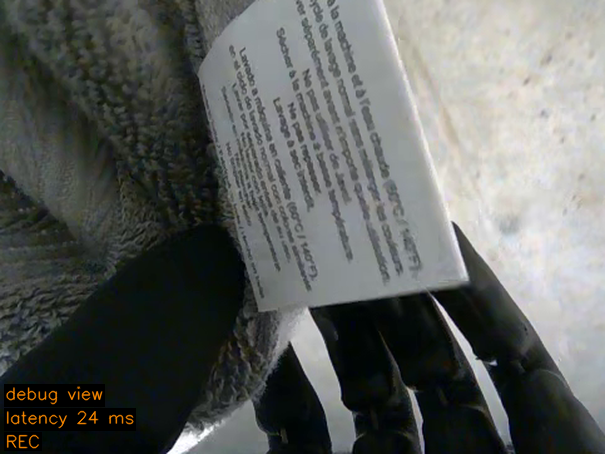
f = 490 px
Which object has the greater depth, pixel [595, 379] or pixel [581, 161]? Pixel [595, 379].
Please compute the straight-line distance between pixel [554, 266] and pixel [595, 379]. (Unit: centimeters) Roughly 33.5cm.
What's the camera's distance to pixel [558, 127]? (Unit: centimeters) Roughly 73.0cm.
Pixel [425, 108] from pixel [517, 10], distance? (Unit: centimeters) Roughly 18.7cm.
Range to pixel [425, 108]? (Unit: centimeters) Roughly 76.4cm.
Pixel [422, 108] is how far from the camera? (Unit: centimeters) Roughly 76.4cm.
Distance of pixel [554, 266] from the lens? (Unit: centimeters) Roughly 88.4cm.
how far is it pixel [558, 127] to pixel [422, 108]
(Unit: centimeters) Roughly 20.5cm.
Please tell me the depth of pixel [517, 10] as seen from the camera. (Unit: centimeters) Roughly 64.3cm.
